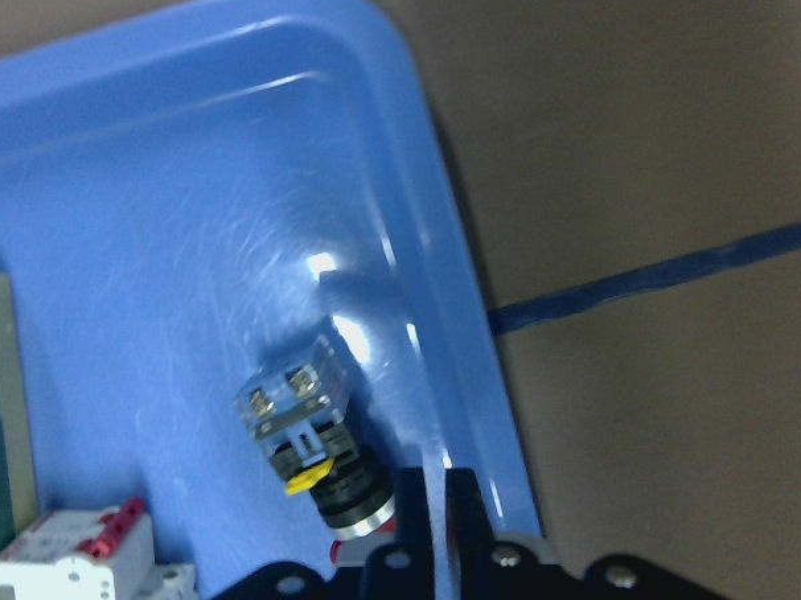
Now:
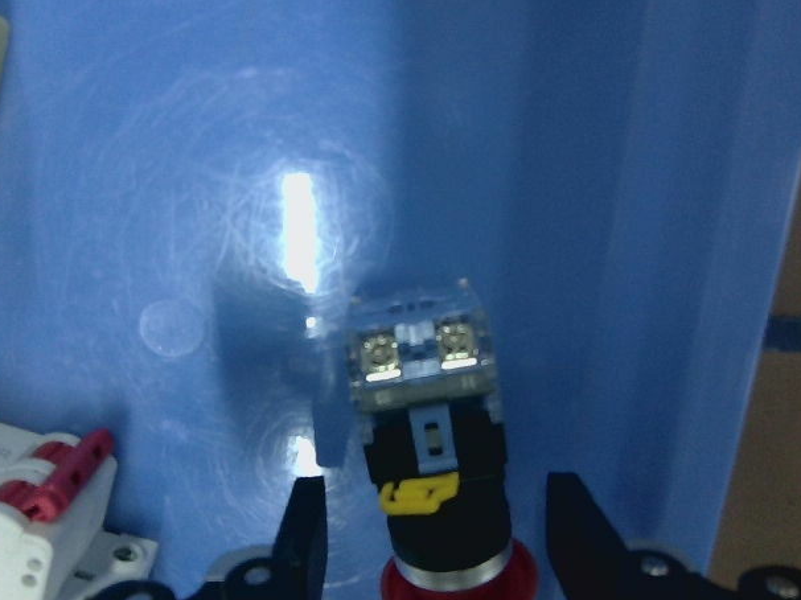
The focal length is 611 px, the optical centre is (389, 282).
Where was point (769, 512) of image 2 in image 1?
[646, 434]
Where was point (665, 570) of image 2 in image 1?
on the gripper
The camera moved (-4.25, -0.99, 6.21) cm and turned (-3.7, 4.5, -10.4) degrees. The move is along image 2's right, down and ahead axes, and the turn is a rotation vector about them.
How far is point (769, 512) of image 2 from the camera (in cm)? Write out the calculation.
Match in image 1: (646, 434)
Lens distortion: small
Corrected for the turn = (646, 434) rotated by (3.7, -4.5, 10.4) degrees = (562, 427)
Shift in x = 562 - 769 = -207 px
Pixels from centre = 562 - 389 = 173 px
Depth = (focal length * move right - pixels from centre * move ahead) / shift = (611 * (-4.25) - 173 * 6.21) / (-207) = (-2596.75 - 1074.33) / (-207) = -3671.08 / (-207) = 17.7 cm
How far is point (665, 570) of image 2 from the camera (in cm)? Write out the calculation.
Match in image 1: it moves with the camera, so can't triangulate
Depth by eye ≈ 10.8 cm
